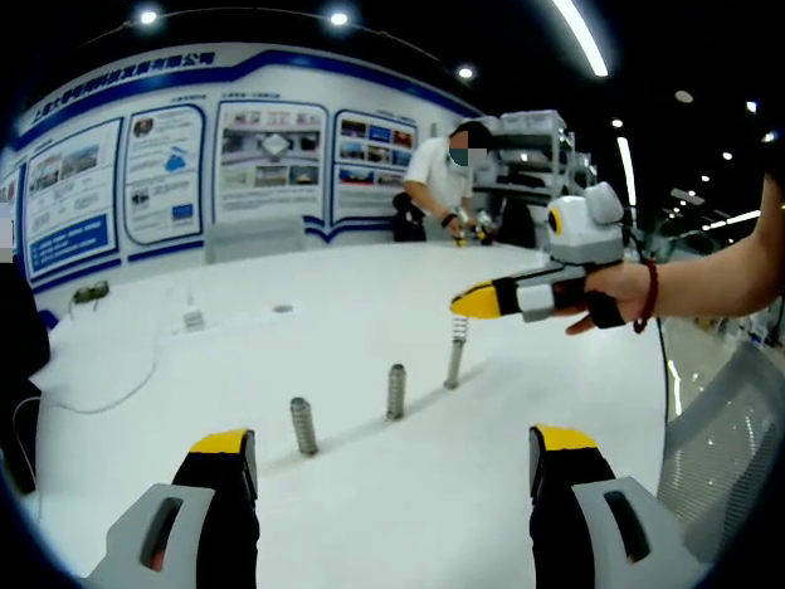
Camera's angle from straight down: 71°
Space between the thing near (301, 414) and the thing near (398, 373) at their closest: 7.3 cm
